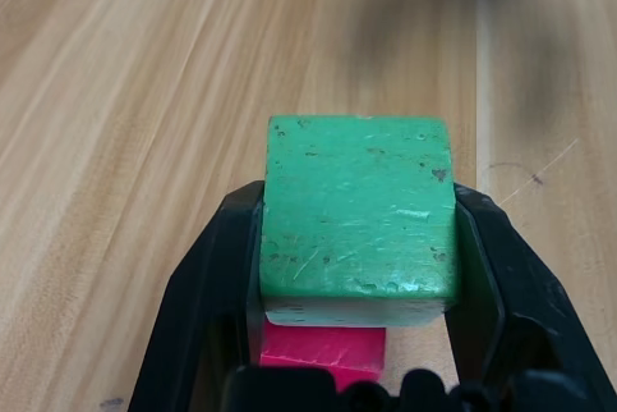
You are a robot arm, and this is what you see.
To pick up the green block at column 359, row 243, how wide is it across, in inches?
1.5 inches

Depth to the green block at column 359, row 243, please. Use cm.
9.9 centimetres, roughly.

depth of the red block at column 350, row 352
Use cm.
It's about 13.4 centimetres away.

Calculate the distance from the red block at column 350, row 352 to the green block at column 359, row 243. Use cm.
Close to 4.9 centimetres.

